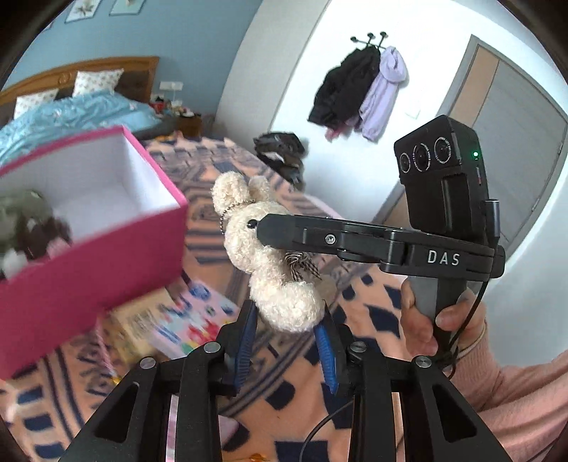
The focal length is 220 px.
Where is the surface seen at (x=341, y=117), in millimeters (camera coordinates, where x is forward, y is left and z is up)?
(1224, -359, 728)

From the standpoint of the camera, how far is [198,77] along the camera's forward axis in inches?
67.69

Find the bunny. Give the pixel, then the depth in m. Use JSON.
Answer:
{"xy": [270, 263], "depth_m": 0.115}

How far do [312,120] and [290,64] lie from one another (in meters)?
0.617

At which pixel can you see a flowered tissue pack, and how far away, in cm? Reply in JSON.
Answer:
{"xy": [199, 316], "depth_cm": 16.1}

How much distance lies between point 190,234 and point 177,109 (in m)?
2.055

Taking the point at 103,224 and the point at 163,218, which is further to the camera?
the point at 103,224

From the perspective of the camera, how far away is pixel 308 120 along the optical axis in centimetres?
154.2

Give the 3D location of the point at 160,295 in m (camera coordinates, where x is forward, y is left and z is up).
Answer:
(0.180, 0.119, -0.059)

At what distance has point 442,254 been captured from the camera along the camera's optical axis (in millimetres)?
80

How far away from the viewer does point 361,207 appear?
59.30 inches

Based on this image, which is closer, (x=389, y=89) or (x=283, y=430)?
(x=283, y=430)

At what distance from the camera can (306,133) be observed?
162.4cm

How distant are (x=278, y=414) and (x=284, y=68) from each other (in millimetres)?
2108

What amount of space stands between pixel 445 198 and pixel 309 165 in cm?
165.2

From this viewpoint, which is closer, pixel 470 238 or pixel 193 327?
pixel 470 238

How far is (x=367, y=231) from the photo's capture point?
0.292 feet

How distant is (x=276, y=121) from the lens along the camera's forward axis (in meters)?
1.759

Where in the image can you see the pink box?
(89, 227)

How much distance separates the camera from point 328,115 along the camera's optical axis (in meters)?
1.329

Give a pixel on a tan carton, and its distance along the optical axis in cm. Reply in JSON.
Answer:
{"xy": [139, 320], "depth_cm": 15.1}
